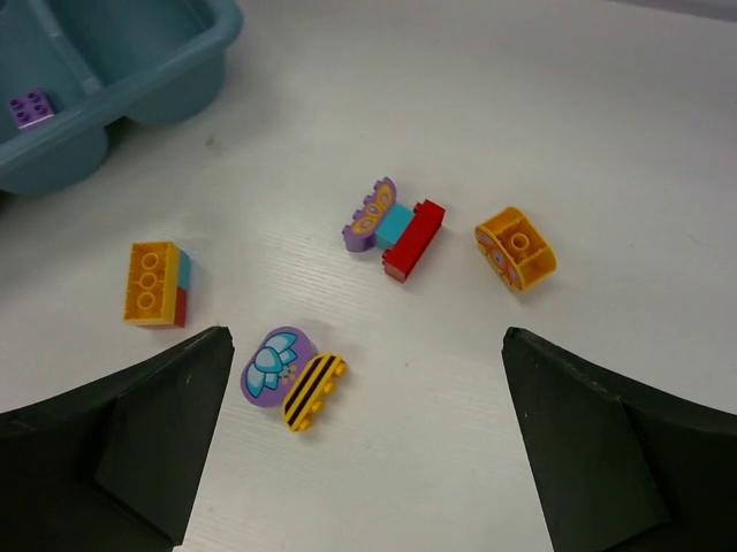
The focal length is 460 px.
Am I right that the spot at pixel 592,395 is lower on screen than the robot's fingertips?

Yes

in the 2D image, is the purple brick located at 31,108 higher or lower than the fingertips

Higher

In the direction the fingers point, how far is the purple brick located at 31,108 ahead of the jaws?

Roughly 0.304 meters

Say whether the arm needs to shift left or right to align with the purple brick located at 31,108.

Left

